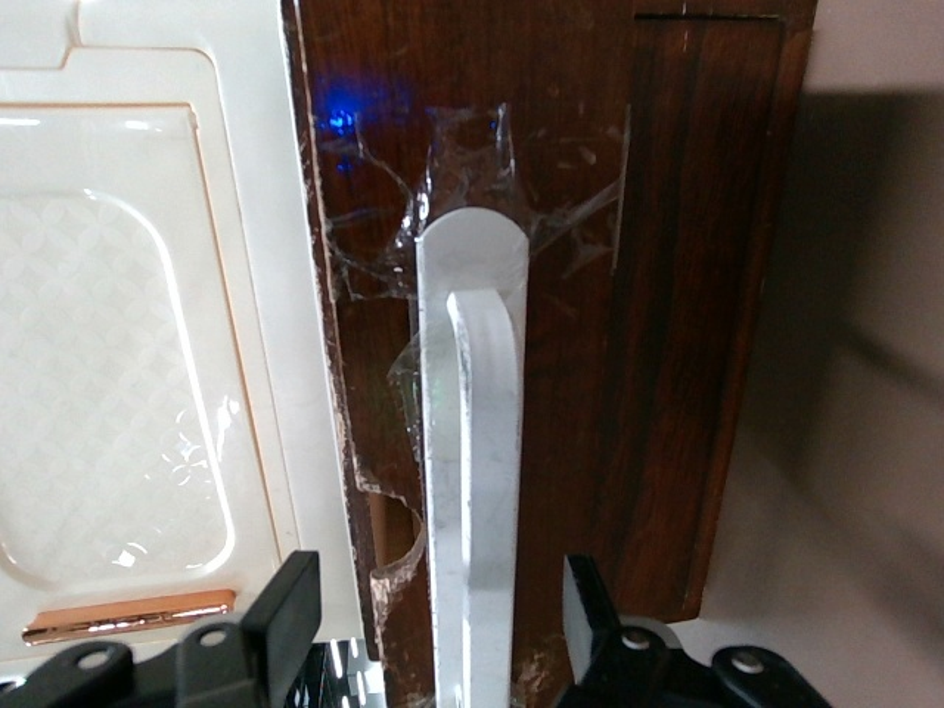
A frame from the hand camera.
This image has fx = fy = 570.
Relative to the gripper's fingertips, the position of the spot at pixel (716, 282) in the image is higher.
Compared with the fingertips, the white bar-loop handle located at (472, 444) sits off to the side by 0.4 in to the right.
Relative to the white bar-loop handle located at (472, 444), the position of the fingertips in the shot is lower.
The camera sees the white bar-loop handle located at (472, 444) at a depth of 5.6 in.
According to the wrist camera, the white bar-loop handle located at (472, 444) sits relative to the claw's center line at 1.4 in up.
